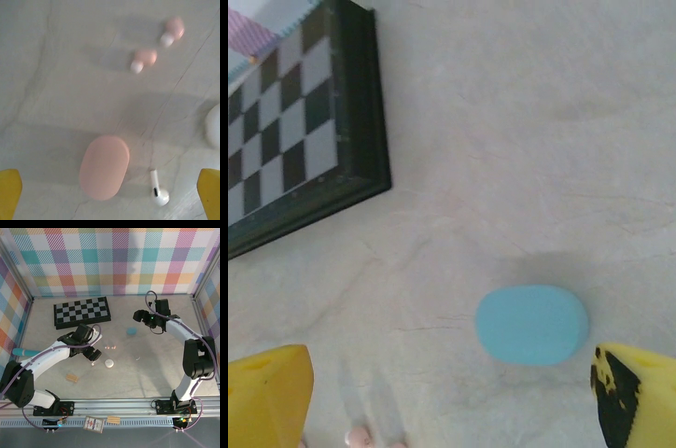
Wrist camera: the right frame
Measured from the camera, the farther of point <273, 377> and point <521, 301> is point <521, 301>.
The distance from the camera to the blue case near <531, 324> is 19.0 centimetres.
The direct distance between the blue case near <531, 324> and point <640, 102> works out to 12.8 centimetres.
